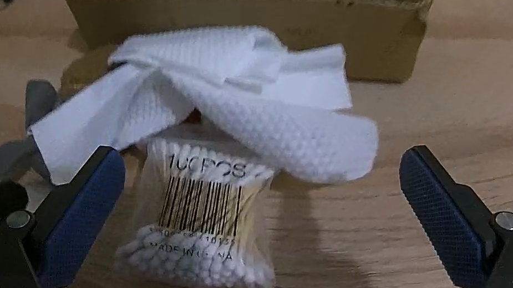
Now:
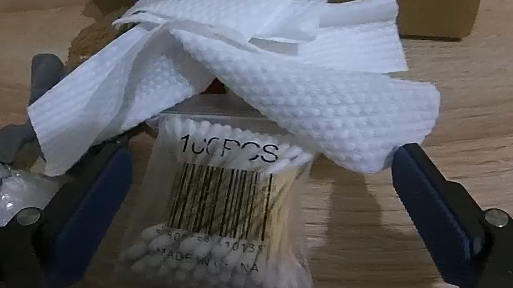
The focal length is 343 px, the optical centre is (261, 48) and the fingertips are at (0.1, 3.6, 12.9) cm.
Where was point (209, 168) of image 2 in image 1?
[191, 181]
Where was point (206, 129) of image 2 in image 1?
[188, 150]
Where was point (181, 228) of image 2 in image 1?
[170, 227]
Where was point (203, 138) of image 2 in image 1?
[186, 158]
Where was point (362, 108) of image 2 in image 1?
[314, 134]
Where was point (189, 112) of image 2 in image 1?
[172, 137]
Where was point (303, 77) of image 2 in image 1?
[266, 110]
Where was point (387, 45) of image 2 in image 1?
[335, 86]
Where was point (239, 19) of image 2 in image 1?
[217, 63]
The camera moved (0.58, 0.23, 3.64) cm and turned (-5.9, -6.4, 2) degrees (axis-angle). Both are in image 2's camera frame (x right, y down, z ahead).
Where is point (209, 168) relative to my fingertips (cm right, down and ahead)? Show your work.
Match in image 1: (191, 181)
Lens distortion: too large to triangulate
Depth ~ 12.0 cm
Right of the camera ~ -1.9 cm
Down from the camera ~ 4.4 cm
Offset = (right, down, depth) - fingertips = (-1.9, 4.4, 12.0) - (0.1, 3.6, 12.9) = (-2.0, 0.8, -0.9) cm
Between the fingers? maybe
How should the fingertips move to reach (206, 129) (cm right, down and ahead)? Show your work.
Match in image 1: (188, 150)
Lens distortion: small
Without the rotation = (188, 150) rotated by (5.9, 6.4, -2) degrees = (231, 113)
Shift in x = 231 - 206 = 25 px
Pixels from centre = 231 - 261 = -30 px
Depth = (focal length * move right - pixels from centre * move ahead) / shift = (343 * 0.58 - (-30) * 3.64) / 25 = (198.94 - (-109.2)) / 25 = 308.14 / 25 = 12.3 cm
Right of the camera = (x - centre x) * depth / focal length = (206 - 261) * 12.3 / 343 = -2.0 cm
Down from the camera = (y - centre y) * depth / focal length = (129 - 48) * 12.3 / 343 = 2.9 cm
Offset = (right, down, depth) - fingertips = (-2.0, 2.9, 12.3) - (0.1, 3.6, 12.9) = (-2.1, -0.7, -0.6) cm
Between the fingers? maybe
